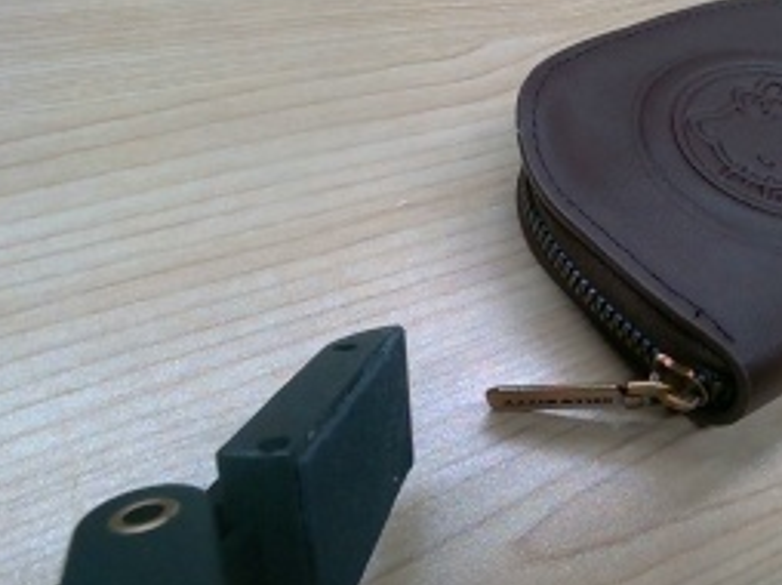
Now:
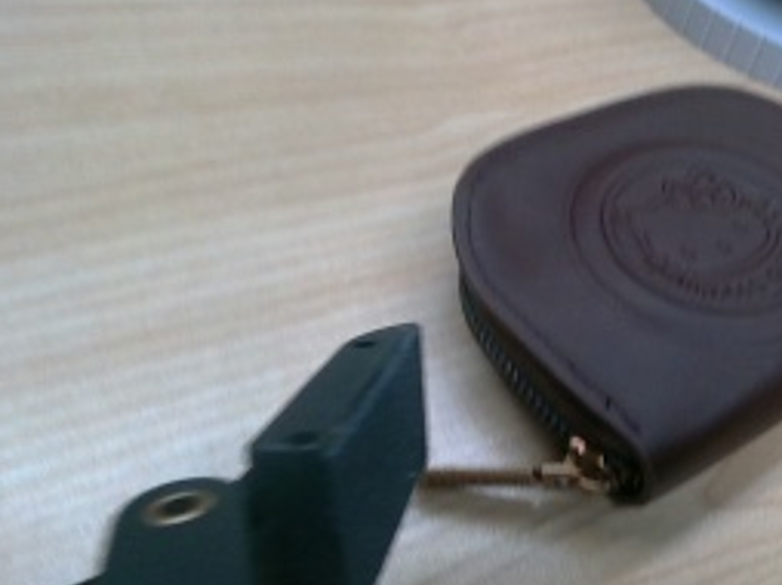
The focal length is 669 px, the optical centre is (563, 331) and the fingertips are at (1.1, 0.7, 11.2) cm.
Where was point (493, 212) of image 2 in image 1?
[559, 121]
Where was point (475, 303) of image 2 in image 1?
[547, 215]
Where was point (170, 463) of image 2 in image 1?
[235, 388]
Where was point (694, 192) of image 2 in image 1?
[765, 102]
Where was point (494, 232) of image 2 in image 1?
[561, 141]
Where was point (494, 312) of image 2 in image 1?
[568, 222]
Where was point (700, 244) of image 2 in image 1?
[777, 153]
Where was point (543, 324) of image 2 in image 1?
[622, 233]
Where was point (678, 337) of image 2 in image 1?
[764, 245]
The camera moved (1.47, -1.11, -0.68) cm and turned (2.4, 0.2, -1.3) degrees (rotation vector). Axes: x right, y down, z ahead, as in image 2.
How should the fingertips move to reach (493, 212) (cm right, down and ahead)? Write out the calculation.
Same point in image 1: (559, 121)
Lens distortion: small
Without the rotation = (559, 121) rotated by (-2.4, -0.2, 1.3) degrees = (561, 151)
Disparity in x = 561 − 493 = 68 px
Pixels from centre = 561 − 563 = -2 px
Depth = (focal length × move right − pixels from centre × move ahead) / disparity = (669 × 1.47 − (-2) × (-0.68)) / 68 = (983.43 − 1.36) / 68 = 982.07 / 68 = 14.4 cm
Right of the camera = (x − centre x) × depth / focal length = (493 − 563) × 14.4 / 669 = -1.5 cm
Down from the camera = (y − centre y) × depth / focal length = (212 − 331) × 14.4 / 669 = -2.6 cm
Offset = (right, down, depth) − fingertips = (-1.5, -2.6, 14.4) − (1.1, 0.7, 11.2) = (-2.6, -3.3, 3.2) cm
Between the fingers? no
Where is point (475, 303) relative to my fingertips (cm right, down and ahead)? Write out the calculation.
Same point in image 1: (547, 215)
Lens distortion: small
Without the rotation = (547, 215) rotated by (-2.4, -0.2, 1.3) degrees = (547, 243)
Disparity in x = 547 − 475 = 72 px
Pixels from centre = 547 − 563 = -16 px
Depth = (focal length × move right − pixels from centre × move ahead) / disparity = (669 × 1.47 − (-16) × (-0.68)) / 72 = (983.43 − 10.88) / 72 = 972.55 / 72 = 13.5 cm
Right of the camera = (x − centre x) × depth / focal length = (475 − 563) × 13.5 / 669 = -1.8 cm
Down from the camera = (y − centre y) × depth / focal length = (303 − 331) × 13.5 / 669 = -0.6 cm
Offset = (right, down, depth) − fingertips = (-1.8, -0.6, 13.5) − (1.1, 0.7, 11.2) = (-2.9, -1.3, 2.3) cm
Between the fingers? no
